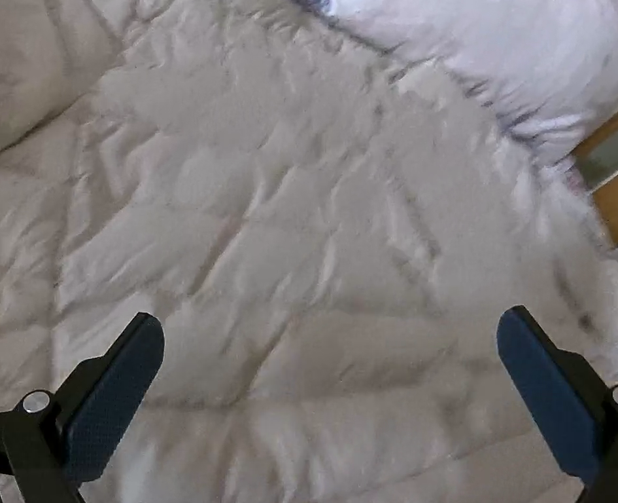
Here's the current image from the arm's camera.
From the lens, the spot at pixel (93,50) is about 7.2 inches away.
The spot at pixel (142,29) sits 8.2 inches from the camera.
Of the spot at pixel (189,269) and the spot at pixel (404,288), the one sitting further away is the spot at pixel (404,288).
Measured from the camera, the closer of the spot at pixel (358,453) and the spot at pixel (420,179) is the spot at pixel (358,453).
